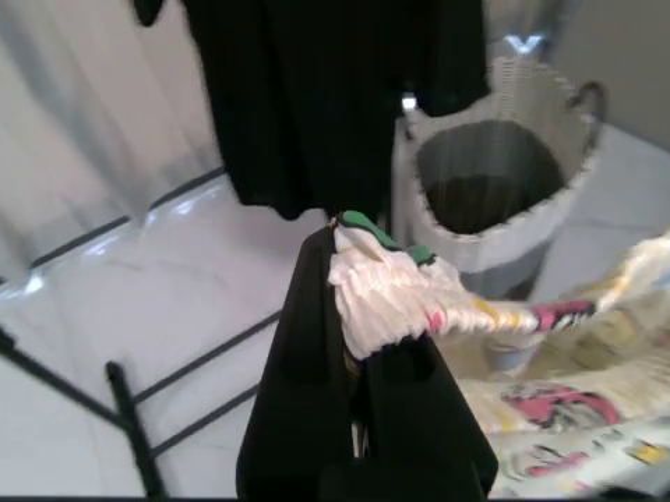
How far into the scene is pixel x=566, y=127, counting from the camera? I need it in mm.
Answer:
around 885 mm
I want to know how far pixel x=525, y=154 is from pixel x=423, y=84. I need it in mm.
Answer:
around 657 mm
Find the depth of pixel x=662, y=28. I need it in mm.
Answer:
around 1273 mm
At what distance from the camera does pixel x=465, y=261 appear? I need it in mm.
Answer:
around 797 mm
Looking at this photo, is pixel x=116, y=137 farther from the camera than pixel x=525, y=154? Write 1 for yes and 0 for no.
Answer:
1
Estimate how far from the lens pixel x=423, y=84 is. I need it in mm.
Answer:
around 524 mm
Pixel x=465, y=261 to pixel x=566, y=127, how far? I need it in mm.
Answer:
around 339 mm
